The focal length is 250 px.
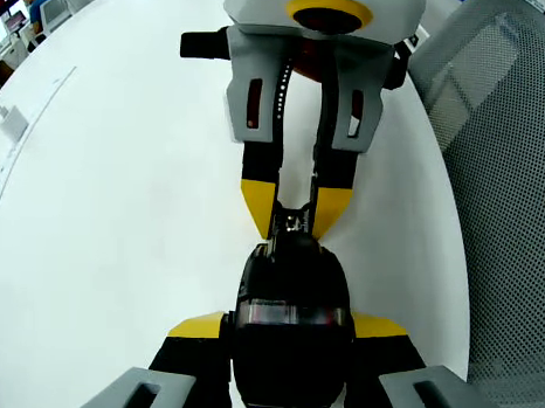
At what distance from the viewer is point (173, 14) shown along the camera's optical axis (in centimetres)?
37.5

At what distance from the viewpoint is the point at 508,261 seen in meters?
0.14

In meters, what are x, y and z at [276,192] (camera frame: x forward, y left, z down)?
(0.152, -0.002, -0.007)

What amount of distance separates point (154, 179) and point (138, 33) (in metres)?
0.38

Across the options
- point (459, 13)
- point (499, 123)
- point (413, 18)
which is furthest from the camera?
point (459, 13)

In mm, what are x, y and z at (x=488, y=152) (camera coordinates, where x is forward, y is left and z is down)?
(174, -212, -50)

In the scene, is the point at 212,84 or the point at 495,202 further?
the point at 212,84

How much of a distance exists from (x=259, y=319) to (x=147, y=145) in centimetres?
20.7

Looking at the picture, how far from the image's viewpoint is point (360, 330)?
0.275 feet

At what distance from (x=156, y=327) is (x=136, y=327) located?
0.060 feet

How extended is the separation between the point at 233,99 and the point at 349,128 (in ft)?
0.21

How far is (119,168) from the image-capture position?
0.21 metres

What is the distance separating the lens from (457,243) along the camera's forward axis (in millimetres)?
168

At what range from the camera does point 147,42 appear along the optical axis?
1.054 ft

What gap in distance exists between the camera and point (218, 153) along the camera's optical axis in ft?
0.69

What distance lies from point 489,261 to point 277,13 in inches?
9.59

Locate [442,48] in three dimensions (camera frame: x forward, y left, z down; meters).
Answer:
(0.226, -0.222, -0.210)

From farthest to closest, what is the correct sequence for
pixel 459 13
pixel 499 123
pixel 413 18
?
pixel 459 13, pixel 499 123, pixel 413 18

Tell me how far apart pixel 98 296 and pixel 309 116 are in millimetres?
250

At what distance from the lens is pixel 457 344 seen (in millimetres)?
133

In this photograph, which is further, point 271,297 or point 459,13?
point 459,13

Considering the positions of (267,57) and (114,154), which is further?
(114,154)

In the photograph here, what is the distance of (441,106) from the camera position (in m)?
0.24
